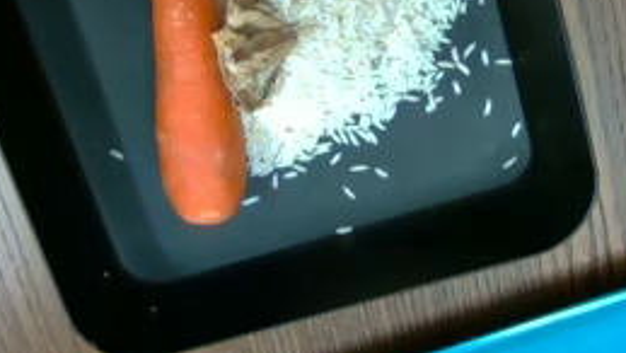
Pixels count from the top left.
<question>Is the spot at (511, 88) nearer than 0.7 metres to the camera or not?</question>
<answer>Yep.</answer>
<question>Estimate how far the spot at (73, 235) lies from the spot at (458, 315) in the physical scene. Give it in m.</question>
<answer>0.155</answer>
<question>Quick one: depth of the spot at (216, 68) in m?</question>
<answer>0.263</answer>
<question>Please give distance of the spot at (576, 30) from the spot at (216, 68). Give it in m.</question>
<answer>0.134</answer>
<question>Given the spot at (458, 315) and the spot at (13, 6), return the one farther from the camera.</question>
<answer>spot at (458, 315)</answer>
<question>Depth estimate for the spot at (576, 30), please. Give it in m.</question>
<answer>0.290</answer>
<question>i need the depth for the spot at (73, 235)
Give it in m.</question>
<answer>0.291</answer>
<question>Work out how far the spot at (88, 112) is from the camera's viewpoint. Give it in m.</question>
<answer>0.292</answer>
